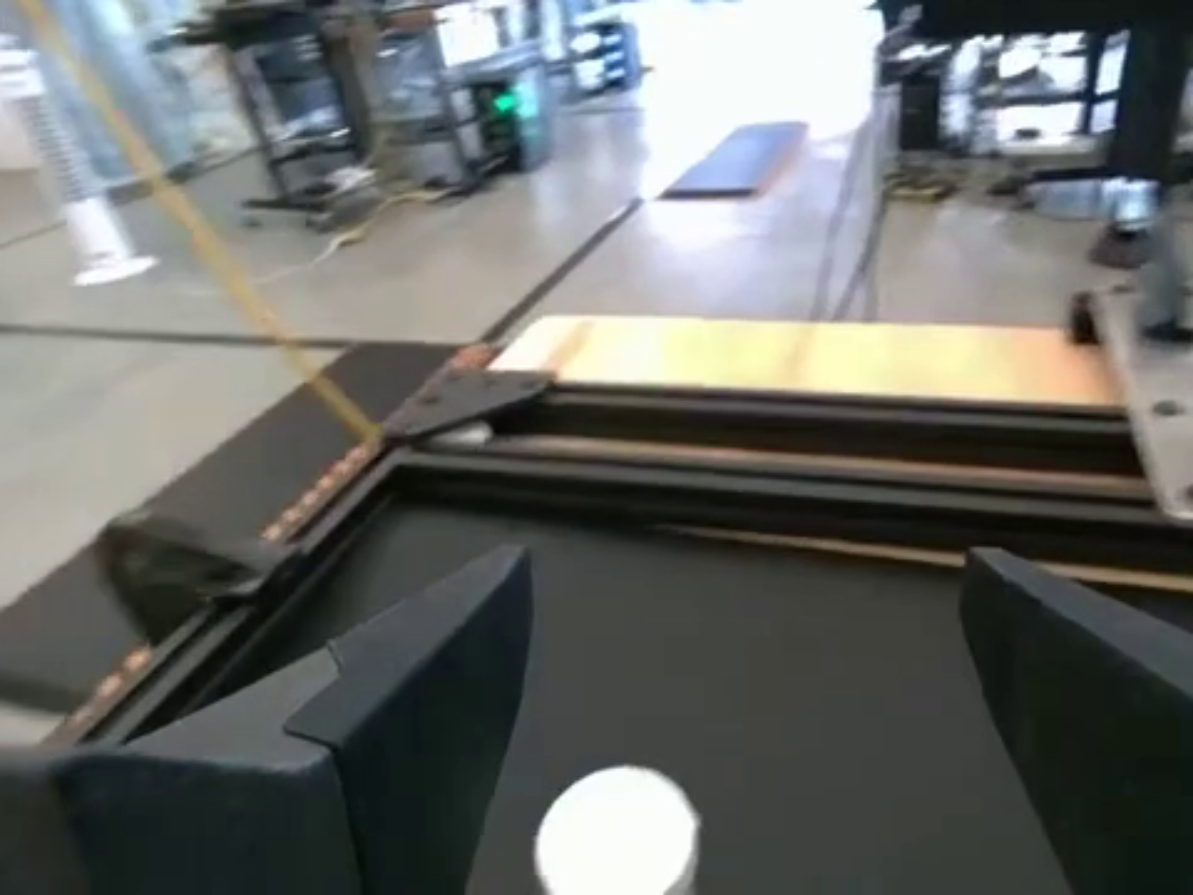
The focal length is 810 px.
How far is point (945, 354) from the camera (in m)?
0.355
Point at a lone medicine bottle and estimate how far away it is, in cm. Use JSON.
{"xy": [617, 834], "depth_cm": 12.8}
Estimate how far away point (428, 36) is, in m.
4.014
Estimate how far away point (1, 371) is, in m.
2.757
